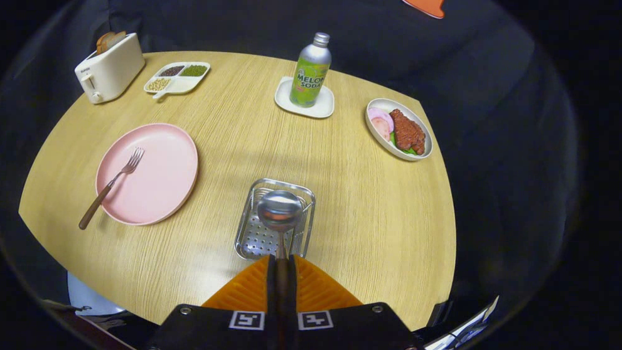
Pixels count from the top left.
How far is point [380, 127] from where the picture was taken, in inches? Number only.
17.3

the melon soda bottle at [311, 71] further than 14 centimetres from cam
yes

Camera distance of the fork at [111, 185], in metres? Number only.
0.210

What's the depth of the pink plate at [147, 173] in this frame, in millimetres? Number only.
265

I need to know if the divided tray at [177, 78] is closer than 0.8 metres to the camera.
yes

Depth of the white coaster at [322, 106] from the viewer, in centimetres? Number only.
44.1

